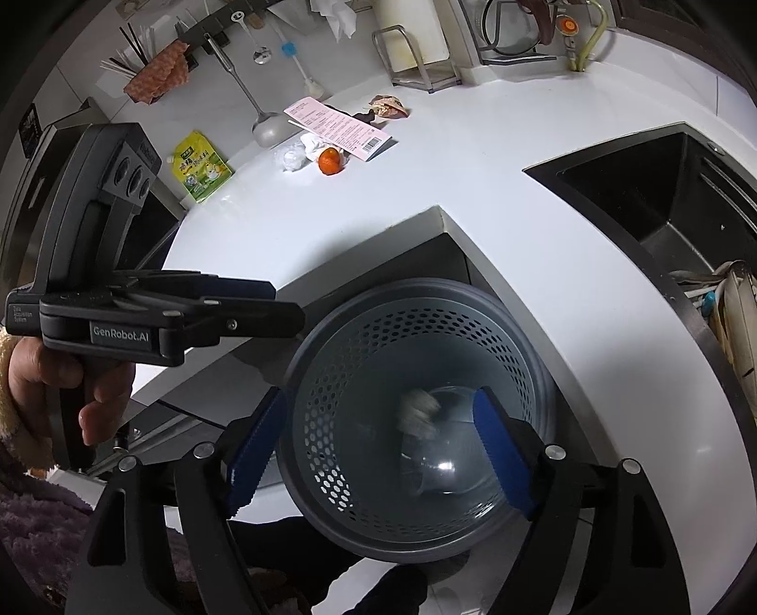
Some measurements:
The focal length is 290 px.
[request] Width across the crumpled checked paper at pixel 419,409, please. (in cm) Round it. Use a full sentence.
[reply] To fit around the crumpled checked paper at pixel 419,409, the fingers should spread 6 centimeters.
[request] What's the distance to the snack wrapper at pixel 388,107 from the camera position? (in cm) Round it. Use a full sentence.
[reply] The snack wrapper at pixel 388,107 lies at roughly 38 centimeters from the camera.
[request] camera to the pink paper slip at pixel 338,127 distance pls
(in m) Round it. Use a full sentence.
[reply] In this image, the depth of the pink paper slip at pixel 338,127 is roughly 0.35 meters.
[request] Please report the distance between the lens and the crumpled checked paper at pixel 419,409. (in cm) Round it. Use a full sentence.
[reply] The crumpled checked paper at pixel 419,409 is at a depth of 44 centimeters.
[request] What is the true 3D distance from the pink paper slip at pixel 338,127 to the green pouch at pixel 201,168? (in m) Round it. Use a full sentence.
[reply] As the crow flies, the pink paper slip at pixel 338,127 to the green pouch at pixel 201,168 is 0.48 meters.
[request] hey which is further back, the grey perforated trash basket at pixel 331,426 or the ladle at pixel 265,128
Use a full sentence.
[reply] Checking the grey perforated trash basket at pixel 331,426 against the ladle at pixel 265,128, the farther from the camera turns out to be the ladle.
